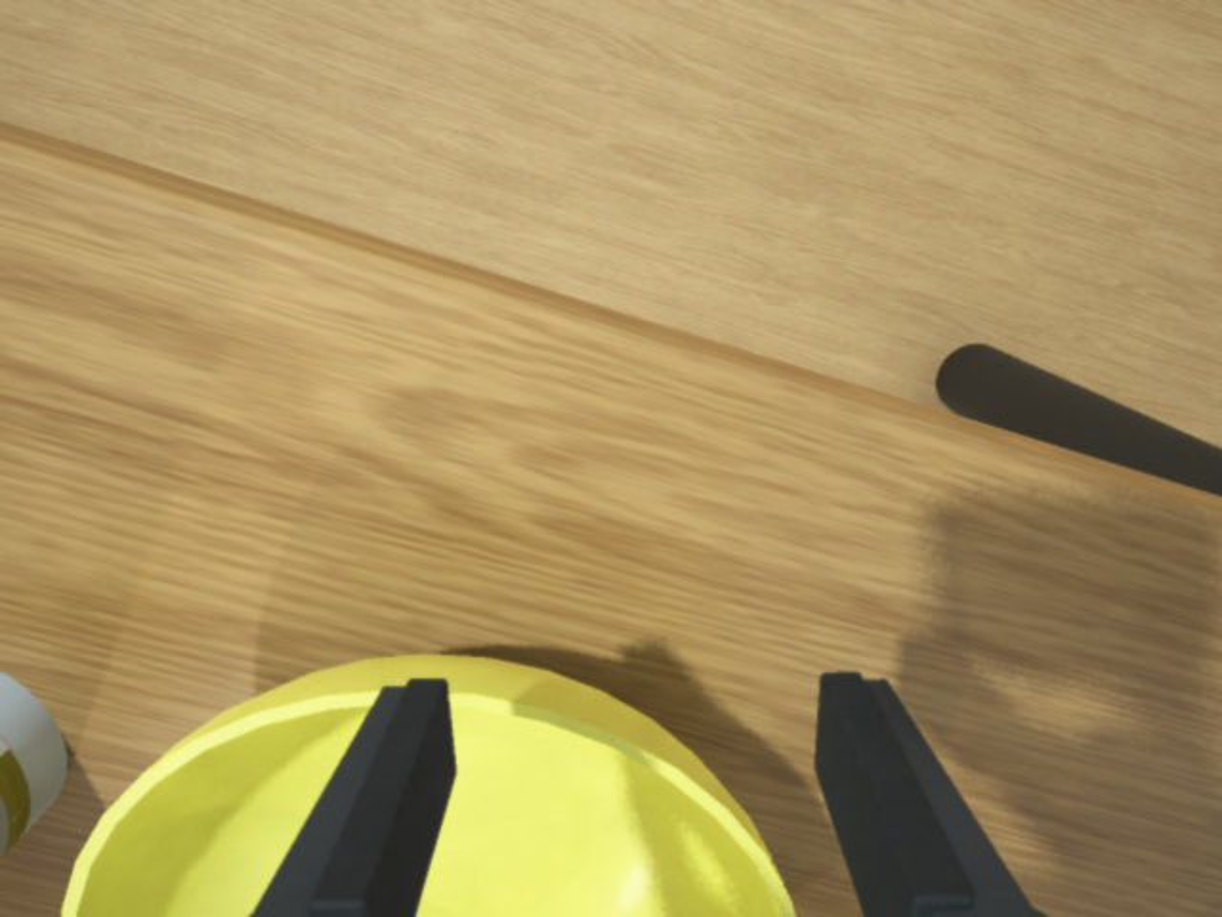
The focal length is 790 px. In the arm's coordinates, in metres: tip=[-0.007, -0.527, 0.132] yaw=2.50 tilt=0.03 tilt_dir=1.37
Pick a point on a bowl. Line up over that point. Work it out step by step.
Bowl: at (503, 822)
Spot straight below the gripper: (625, 499)
Gap right in the image ≈ -0.036 m
Gap up in the image ≈ -0.097 m
Image right, in the arm's axes = (cos(yaw), sin(yaw)) = (cos(2.50), sin(2.50)) = (-0.801, 0.598)
Image up, in the arm's axes = (-sin(yaw), cos(yaw)) = (-0.598, -0.801)
Move = gap right * image right + gap up * image up = -0.036 * (-0.801, 0.598) + (-0.097) * (-0.598, -0.801) = (0.087, 0.056) m
Target = tip + move = (-0.007, -0.527) + (0.087, 0.056) = (0.080, -0.471) m
Distance to move = sqrt(0.087^2 + 0.056^2) = 0.103 m
Lined up before the move (within 0.02 m)? 0.103 >= 0.02, so no
